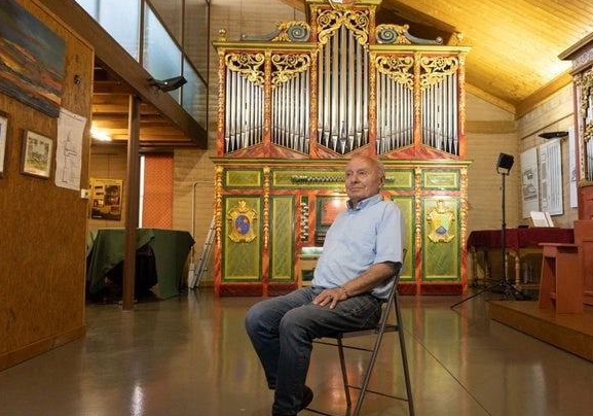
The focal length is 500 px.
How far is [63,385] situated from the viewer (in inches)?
105

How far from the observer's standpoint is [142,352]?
138 inches

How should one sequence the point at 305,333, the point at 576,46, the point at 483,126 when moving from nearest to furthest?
the point at 305,333
the point at 576,46
the point at 483,126

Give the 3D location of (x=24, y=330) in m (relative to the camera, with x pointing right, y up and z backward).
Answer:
(-1.66, -0.75, -3.17)

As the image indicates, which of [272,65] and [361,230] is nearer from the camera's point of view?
[361,230]

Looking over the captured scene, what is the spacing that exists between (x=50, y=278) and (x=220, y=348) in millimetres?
1230

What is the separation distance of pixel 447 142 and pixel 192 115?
13.5ft

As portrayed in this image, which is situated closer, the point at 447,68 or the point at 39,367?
the point at 39,367

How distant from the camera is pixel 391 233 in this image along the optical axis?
6.48ft

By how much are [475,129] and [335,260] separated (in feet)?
24.7

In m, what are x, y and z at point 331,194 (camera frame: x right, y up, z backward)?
(0.51, 0.20, -7.20)

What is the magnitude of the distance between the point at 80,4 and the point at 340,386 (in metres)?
3.58

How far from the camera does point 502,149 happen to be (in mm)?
8760

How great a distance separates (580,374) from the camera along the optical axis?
2749mm

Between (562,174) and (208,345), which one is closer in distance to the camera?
(208,345)

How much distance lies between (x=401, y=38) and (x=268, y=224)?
3384 mm

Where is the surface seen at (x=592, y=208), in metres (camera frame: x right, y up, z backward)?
(2.86, -0.01, -4.73)

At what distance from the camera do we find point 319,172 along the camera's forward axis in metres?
7.23

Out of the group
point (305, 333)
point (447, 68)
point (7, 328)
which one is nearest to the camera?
point (305, 333)

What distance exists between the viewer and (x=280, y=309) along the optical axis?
198cm

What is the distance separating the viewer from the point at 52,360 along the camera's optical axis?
322 centimetres

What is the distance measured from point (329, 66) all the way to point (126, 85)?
3.26 meters

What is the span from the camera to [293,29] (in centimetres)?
754
